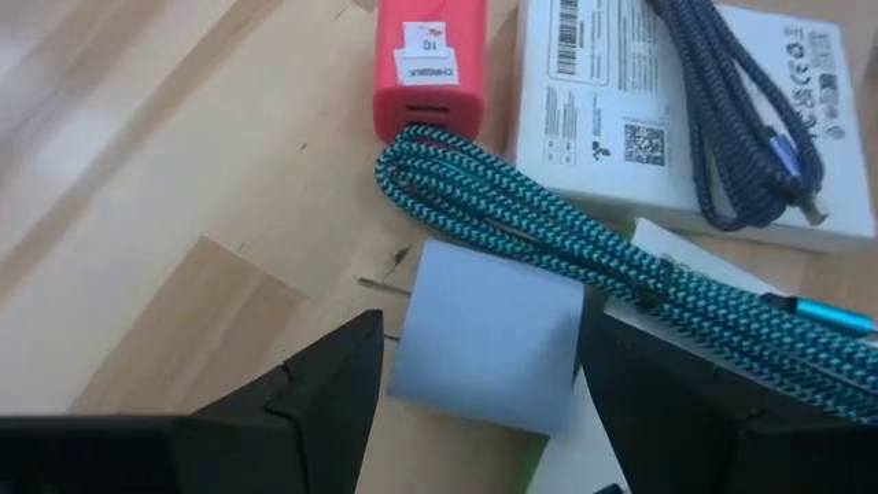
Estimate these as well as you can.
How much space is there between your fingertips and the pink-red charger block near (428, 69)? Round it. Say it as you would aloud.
three inches
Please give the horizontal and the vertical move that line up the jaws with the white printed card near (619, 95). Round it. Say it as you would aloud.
two inches right / two inches up
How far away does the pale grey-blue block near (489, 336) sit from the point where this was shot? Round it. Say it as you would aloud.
four inches
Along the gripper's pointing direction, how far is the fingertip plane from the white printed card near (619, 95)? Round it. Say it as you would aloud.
two inches
